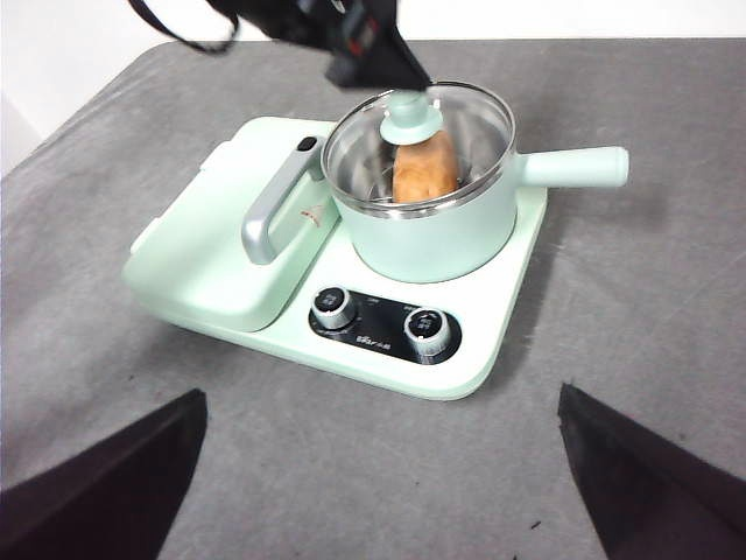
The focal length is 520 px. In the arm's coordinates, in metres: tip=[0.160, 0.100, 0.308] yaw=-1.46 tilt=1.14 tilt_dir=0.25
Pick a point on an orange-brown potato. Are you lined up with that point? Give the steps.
Orange-brown potato: pixel (422, 172)
Going straight down, the gripper lands: below the picture
Gap right in the picture ≈ -0.009 m
Gap up in the picture ≈ 0.277 m
Picture right, in the arm's axes = (cos(yaw), sin(yaw)) = (cos(-1.46), sin(-1.46)) = (0.111, -0.994)
Picture up, in the arm's axes = (-sin(yaw), cos(yaw)) = (0.994, 0.111)
Move = gap right × picture right + gap up × picture up = -0.009 × (0.111, -0.994) + 0.277 × (0.994, 0.111) = (0.274, 0.040) m
Target = tip + move = (0.160, 0.100) + (0.274, 0.040) = (0.434, 0.140) m
Length of the move = √(0.274² + 0.040²) = 0.277 m
Lined up (within 0.02 m)? 0.277 ≥ 0.02, so no
